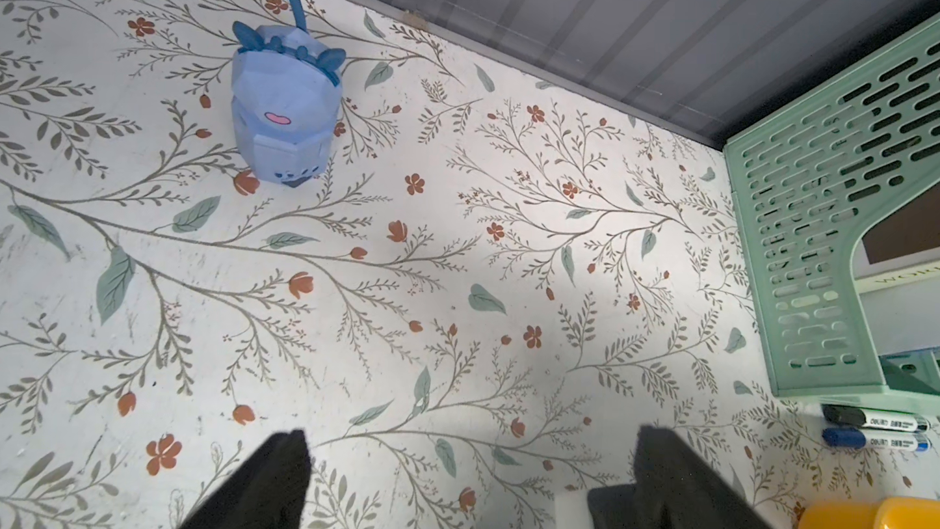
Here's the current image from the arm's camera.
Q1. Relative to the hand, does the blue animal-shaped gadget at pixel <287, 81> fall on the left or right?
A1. With the gripper as reference, the blue animal-shaped gadget at pixel <287, 81> sits to the left.

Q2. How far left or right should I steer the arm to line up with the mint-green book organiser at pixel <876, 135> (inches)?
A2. The lateral move that lines the hand up with the mint-green book organiser at pixel <876, 135> is 13.4 inches right.

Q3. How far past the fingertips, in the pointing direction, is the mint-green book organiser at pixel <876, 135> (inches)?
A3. The approach-axis offset between the TCP and the mint-green book organiser at pixel <876, 135> is 11.1 inches.

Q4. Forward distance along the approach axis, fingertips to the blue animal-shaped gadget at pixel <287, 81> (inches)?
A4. Only counting the approach direction, the blue animal-shaped gadget at pixel <287, 81> is forward of the fingertip plane by 6.4 inches.

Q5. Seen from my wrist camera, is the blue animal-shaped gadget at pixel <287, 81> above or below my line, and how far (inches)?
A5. In gripper coordinates, the vertical delta from the gripper's pointing axis to the blue animal-shaped gadget at pixel <287, 81> is 1.6 inches up.

